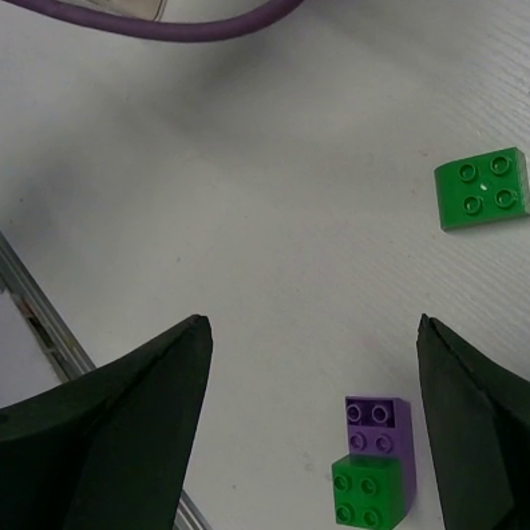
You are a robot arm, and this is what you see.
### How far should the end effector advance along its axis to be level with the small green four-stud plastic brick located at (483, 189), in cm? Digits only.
10.9

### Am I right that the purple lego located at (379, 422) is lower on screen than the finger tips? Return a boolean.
True

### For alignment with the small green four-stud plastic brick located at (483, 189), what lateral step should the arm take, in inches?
right 3.0

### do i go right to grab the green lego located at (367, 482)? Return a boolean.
True

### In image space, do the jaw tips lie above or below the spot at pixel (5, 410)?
Above

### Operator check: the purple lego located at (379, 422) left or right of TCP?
right

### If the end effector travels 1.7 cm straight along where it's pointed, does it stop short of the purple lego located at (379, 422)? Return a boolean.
True

